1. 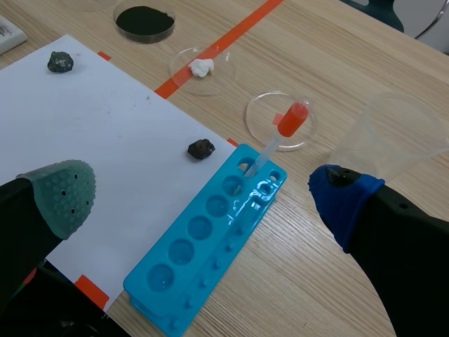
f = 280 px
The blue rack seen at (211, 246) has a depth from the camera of 20.3 centimeters.
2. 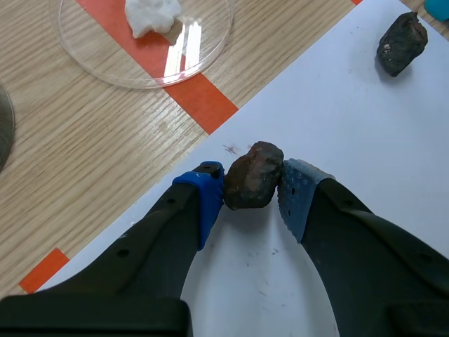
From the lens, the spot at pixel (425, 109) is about 14.2 centimeters away.
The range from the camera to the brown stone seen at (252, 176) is 11.2 centimeters.
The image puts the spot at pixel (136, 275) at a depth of 6.6 centimeters.
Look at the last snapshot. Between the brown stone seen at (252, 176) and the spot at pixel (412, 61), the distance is 10.3 centimeters.
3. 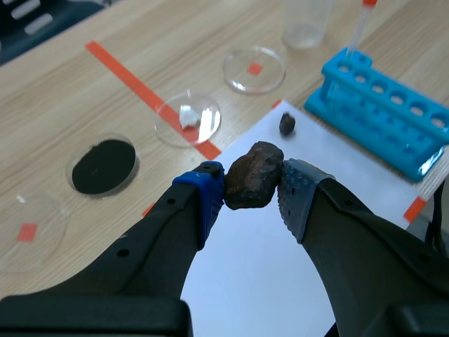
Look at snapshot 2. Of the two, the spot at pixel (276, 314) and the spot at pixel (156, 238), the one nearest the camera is the spot at pixel (156, 238).
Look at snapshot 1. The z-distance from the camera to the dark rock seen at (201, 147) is 30.1 centimeters.
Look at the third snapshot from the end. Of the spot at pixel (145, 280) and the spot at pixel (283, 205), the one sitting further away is the spot at pixel (283, 205).
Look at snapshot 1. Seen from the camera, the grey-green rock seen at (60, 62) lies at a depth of 33.3 centimeters.
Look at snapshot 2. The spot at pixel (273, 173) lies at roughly 11.5 centimeters from the camera.
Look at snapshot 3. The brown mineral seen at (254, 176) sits 14.4 centimeters from the camera.
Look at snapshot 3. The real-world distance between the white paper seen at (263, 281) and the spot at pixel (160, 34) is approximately 41.8 centimeters.
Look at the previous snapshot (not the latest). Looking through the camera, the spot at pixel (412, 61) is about 13.6 centimeters away.
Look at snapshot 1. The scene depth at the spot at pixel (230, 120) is 34.7 centimeters.
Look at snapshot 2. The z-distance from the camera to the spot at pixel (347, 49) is 14.8 centimeters.
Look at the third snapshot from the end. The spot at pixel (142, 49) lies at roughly 38.3 centimeters from the camera.
